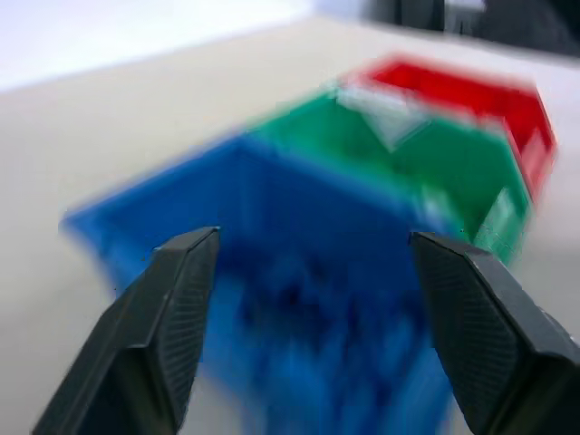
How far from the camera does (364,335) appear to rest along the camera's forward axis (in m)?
0.19

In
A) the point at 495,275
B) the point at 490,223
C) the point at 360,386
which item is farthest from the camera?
the point at 490,223

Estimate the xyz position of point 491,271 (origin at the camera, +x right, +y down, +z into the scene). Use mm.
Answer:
(40, 10, 70)

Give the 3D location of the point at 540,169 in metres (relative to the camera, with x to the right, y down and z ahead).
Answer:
(0.214, -0.042, 0.302)

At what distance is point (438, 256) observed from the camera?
0.08m

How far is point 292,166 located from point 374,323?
0.10 m

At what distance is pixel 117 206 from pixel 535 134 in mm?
369

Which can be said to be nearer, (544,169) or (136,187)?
(136,187)

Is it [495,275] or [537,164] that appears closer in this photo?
[495,275]

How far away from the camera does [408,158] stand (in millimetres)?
314

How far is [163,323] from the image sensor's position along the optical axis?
0.200 ft

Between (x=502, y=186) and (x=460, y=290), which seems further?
(x=502, y=186)

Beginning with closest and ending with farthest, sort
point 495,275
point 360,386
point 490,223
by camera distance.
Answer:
1. point 495,275
2. point 360,386
3. point 490,223

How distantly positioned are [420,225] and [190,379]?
14.1 cm

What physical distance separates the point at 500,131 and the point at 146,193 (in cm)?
25.3

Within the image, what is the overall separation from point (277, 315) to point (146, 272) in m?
0.14

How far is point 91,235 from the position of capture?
162mm

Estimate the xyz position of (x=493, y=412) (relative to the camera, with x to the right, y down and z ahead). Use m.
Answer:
(0.037, 0.035, 0.064)

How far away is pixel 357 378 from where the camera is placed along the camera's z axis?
0.16 m

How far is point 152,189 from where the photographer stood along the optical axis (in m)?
0.19

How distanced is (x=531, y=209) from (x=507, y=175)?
0.237 ft

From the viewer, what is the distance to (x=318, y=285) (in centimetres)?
21.6

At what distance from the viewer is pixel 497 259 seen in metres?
0.07
